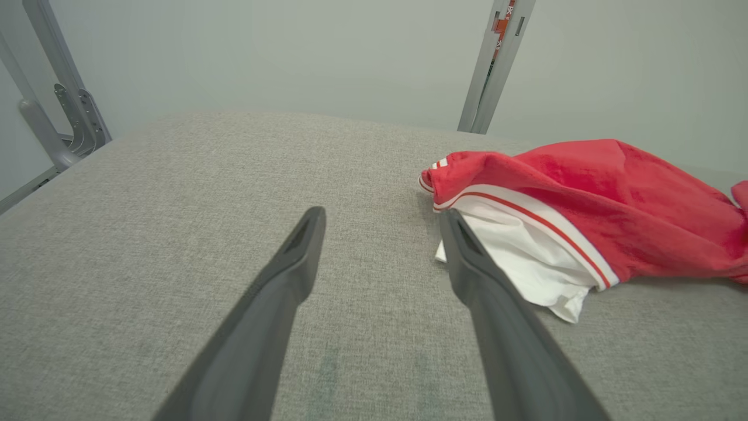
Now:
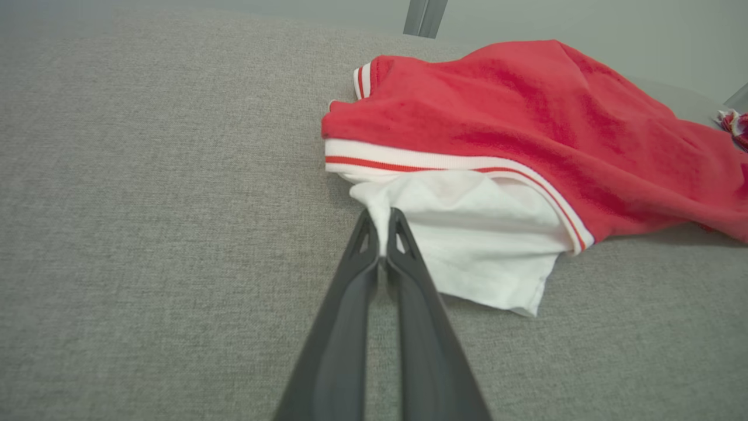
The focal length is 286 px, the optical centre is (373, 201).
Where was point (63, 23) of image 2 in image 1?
[214, 123]
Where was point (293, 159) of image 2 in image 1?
[393, 234]
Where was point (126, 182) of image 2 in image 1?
[273, 244]
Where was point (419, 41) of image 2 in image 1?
[479, 139]
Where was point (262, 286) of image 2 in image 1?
[379, 336]
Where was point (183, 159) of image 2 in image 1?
hidden
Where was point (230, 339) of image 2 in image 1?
[357, 377]
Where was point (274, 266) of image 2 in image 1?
[387, 320]
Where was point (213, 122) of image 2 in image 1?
[331, 202]
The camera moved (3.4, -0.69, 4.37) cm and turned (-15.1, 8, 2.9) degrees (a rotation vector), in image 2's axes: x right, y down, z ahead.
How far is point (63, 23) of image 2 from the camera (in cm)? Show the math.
Same point in image 1: (214, 123)
Lens distortion: too large to triangulate
Depth by eye ≈ 23.7 cm
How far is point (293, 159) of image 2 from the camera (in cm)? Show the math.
Same point in image 1: (393, 234)
Lens distortion: small
Corrected for the turn = (393, 234) rotated by (15.1, -8, -2.9) degrees = (353, 158)
Shift in x = 353 - 293 = 60 px
Pixels from centre = 353 - 373 = -20 px
Depth = (focal length · move right - pixels from centre · move ahead) / shift = (286 · 3.4 - (-20) · 4.37) / 60 = (972.4 - (-87.4)) / 60 = 1059.8 / 60 = 17.7 cm
